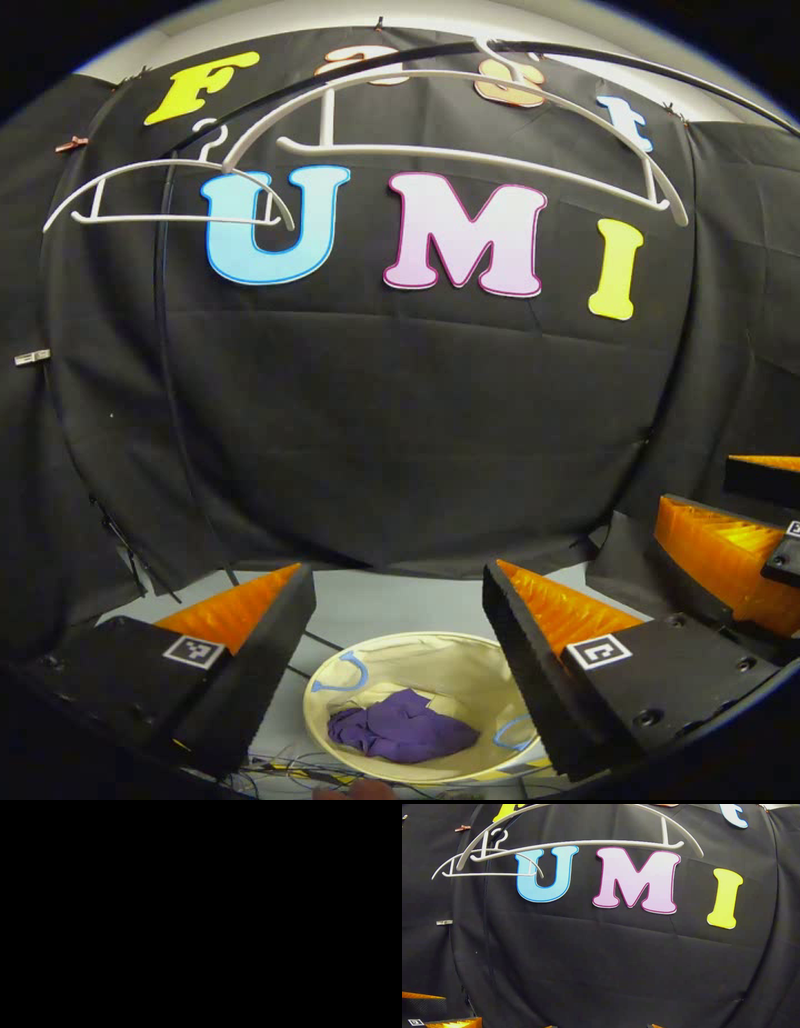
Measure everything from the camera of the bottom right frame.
Tell me how far into the scene the spot at pixel (509,880) sits, measured from the camera. Give it in cm. No need to be exact. Write numbers in words. -> Seventy-four centimetres
Find the depth of the spot at pixel (499,1005). Give it in cm. No need to be exact. Write numbers in words. -> Eighty-four centimetres
Tell me: the spot at pixel (668,900) or the spot at pixel (517,873), which is nearer the camera? -> The spot at pixel (668,900)
What is the depth value of the spot at pixel (632,967) (cm)? No need to be exact. Write numbers in words. -> Sixty-eight centimetres
what depth is the spot at pixel (719,952) at
Give it in cm. No need to be exact. Write numbers in words. -> Sixty-three centimetres
Say the depth of the spot at pixel (457,884). Give it in cm. No need to be exact. Write numbers in words. -> Seventy-two centimetres
How far is the spot at pixel (632,967) located from the spot at pixel (457,884) (cm)? No need to be exact. Write numbers in words. -> One hundred centimetres
